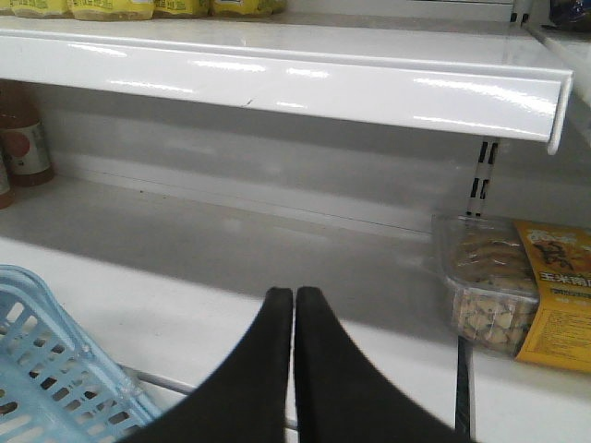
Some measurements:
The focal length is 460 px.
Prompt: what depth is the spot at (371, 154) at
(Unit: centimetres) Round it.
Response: About 62 centimetres.

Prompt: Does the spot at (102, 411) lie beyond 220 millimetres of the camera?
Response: Yep.

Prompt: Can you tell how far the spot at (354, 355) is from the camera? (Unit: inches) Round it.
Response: Somewhere near 3 inches.

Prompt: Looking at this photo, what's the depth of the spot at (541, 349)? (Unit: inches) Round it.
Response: 17 inches from the camera.

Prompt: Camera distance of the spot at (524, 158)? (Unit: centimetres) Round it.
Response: Around 56 centimetres.

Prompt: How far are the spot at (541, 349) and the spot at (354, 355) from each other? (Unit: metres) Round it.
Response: Looks like 0.42 metres.

